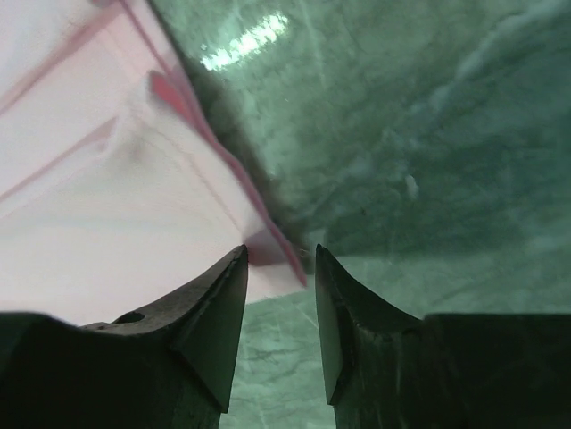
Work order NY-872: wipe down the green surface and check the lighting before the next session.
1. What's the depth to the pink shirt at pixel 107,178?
160 mm
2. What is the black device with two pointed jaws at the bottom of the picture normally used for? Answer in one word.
Grasping
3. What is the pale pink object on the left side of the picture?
It is a folded piece of cloth.
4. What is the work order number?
The work order number is NY-872.
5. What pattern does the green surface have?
Marble-like mottling with lighter veins
